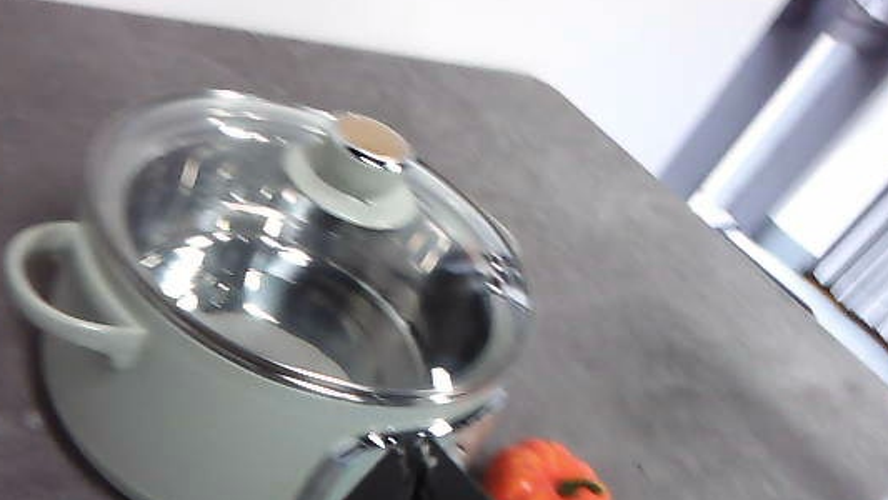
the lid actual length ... 24.0cm
